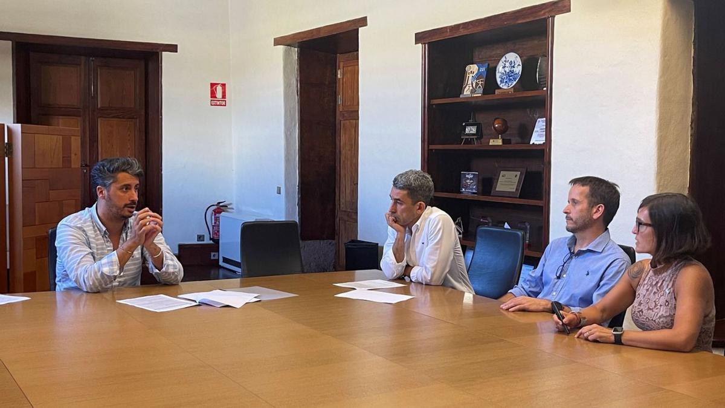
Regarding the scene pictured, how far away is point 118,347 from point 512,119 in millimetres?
3998

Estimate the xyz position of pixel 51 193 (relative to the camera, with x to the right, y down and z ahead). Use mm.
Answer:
(-2313, -76, 5309)

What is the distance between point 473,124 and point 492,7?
0.96 meters

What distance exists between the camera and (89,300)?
3041 millimetres

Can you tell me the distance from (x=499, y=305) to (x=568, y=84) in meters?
2.18

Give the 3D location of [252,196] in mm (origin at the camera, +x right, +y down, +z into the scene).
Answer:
(-1307, -86, 8523)

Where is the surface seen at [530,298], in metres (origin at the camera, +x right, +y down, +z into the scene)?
(0.70, 0.40, 3.01)

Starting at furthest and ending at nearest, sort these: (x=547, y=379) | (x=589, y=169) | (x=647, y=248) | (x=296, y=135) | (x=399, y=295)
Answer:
1. (x=296, y=135)
2. (x=589, y=169)
3. (x=399, y=295)
4. (x=647, y=248)
5. (x=547, y=379)

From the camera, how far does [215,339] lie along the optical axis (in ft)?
8.01

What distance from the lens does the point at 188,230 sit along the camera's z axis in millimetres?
8719

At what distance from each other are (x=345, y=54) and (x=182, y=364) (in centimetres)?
609

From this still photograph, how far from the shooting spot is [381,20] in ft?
21.1

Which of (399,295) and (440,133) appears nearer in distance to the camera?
(399,295)

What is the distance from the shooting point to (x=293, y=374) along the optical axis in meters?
2.05

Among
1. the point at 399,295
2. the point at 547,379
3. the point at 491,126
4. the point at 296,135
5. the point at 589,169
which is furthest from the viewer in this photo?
the point at 296,135

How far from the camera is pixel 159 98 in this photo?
8.42 m

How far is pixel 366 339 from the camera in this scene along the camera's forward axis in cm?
247

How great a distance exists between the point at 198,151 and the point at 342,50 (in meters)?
2.24

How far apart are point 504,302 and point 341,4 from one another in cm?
456

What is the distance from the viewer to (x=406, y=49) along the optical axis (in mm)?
6125

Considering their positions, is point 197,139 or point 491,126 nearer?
point 491,126

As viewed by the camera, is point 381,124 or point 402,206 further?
point 381,124

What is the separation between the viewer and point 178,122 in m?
8.54
